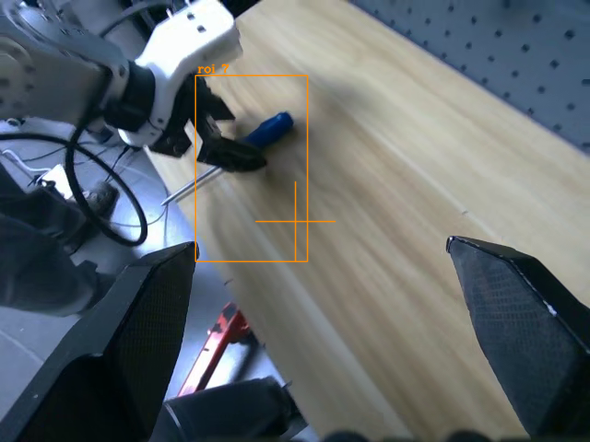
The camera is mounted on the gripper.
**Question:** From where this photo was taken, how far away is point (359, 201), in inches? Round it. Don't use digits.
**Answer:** Twelve inches

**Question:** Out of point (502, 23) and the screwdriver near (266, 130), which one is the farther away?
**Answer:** The screwdriver near (266, 130)

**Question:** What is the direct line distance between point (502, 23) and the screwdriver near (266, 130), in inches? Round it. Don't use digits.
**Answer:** Eight inches

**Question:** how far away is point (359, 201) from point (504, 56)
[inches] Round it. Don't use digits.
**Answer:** Six inches

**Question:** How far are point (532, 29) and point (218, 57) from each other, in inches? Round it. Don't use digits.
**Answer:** Nine inches

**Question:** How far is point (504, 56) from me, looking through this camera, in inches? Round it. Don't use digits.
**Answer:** Eleven inches

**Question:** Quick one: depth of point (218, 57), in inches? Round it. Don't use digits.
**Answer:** Eleven inches

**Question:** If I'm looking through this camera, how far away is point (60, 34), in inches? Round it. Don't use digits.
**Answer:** Nine inches

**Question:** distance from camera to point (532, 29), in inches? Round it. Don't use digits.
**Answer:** Ten inches

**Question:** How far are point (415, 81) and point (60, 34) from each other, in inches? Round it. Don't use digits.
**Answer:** Twelve inches

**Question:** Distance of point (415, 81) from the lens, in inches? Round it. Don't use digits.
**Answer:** Fourteen inches

